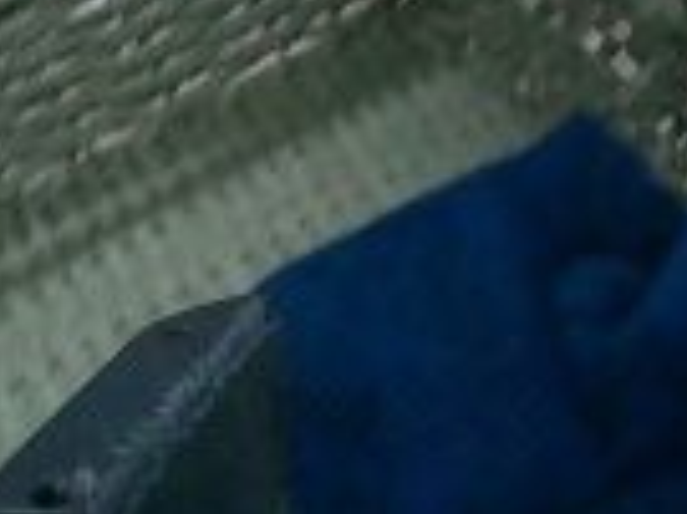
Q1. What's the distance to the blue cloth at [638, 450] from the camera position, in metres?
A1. From the lens, the blue cloth at [638, 450] is about 0.172 metres away.

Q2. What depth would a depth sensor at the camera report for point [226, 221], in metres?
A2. Point [226, 221] is at a depth of 0.340 metres.

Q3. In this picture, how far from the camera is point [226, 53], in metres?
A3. Seen from the camera, point [226, 53] lies at a depth of 0.357 metres.

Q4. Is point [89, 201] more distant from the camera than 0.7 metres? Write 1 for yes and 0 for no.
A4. 0

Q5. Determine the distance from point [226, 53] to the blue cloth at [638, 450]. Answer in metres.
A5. Point [226, 53] and the blue cloth at [638, 450] are 0.222 metres apart.

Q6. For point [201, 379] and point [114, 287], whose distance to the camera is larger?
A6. When point [201, 379] and point [114, 287] are compared by camera distance, the farther is point [114, 287].

